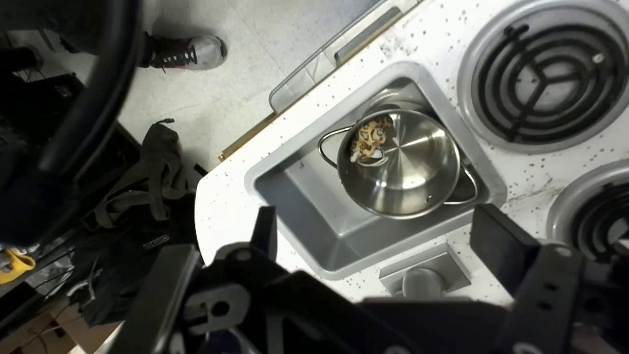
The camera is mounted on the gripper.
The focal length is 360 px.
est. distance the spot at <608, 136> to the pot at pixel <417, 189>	18cm
